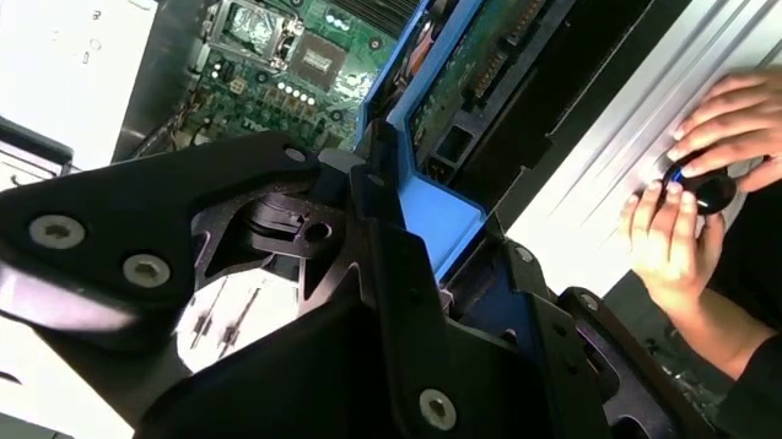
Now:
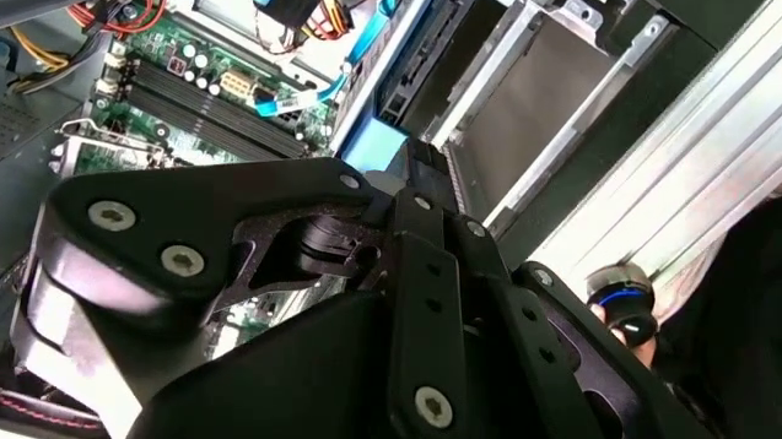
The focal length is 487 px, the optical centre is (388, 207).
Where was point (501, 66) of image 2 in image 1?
out of view
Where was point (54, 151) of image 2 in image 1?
[210, 9]
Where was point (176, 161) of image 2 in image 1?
[305, 30]
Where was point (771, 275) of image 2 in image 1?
out of view
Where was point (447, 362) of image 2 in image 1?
on the gripper
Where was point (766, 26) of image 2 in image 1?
out of view
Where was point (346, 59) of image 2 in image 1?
out of view
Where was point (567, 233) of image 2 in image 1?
[646, 107]
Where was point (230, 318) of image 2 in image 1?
hidden
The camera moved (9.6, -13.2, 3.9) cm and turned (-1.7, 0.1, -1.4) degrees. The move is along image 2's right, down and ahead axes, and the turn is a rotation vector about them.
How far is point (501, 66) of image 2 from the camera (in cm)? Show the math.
Same point in image 1: out of view, so can't triangulate
Estimated depth ~ 35.0 cm
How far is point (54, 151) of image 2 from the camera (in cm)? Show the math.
Same point in image 1: (210, 9)
Lens distortion: small
Corrected for the turn = (210, 9) rotated by (1.7, -0.1, 1.4) degrees = (212, -13)
Disparity in y = -13 - 151 = -164 px
Pixels from centre = -13 - 207 = -220 px
Depth = (focal length * move down - pixels from centre * move ahead) / disparity = (487 * (-13.2) - (-220) * 3.9) / (-164) = (-6428.4 - (-858)) / (-164) = -5570.4 / (-164) = 34.0 cm
